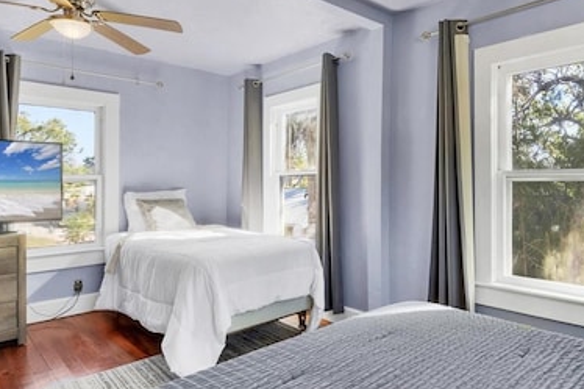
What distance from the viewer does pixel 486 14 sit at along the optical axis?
8.19ft

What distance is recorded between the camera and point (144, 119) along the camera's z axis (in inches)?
178

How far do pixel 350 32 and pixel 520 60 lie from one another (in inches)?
59.0

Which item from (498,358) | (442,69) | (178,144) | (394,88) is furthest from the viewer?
(178,144)

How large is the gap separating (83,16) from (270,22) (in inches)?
49.2

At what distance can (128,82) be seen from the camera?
4.40 m

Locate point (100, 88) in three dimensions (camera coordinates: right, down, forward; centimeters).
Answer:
(-174, -100, 428)

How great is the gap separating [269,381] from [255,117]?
3509 mm

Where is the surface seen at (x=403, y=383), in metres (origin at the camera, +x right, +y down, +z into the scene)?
(0.31, 0.52, 1.13)

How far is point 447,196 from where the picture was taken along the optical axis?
259 centimetres

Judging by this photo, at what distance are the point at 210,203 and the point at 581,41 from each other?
393 centimetres

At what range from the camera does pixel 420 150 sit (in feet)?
9.69

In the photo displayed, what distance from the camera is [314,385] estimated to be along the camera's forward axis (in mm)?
1156

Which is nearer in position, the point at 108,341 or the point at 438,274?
the point at 438,274

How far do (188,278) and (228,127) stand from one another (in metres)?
2.66

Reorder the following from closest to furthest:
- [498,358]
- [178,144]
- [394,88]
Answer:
[498,358]
[394,88]
[178,144]

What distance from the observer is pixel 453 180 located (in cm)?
258

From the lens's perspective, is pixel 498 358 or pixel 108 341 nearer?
pixel 498 358

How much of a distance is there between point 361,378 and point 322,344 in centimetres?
27

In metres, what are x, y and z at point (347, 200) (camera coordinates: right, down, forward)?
(0.49, 0.05, 3.55)

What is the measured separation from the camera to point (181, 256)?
2900 millimetres

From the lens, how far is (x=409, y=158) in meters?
3.04

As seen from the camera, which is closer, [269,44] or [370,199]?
[370,199]
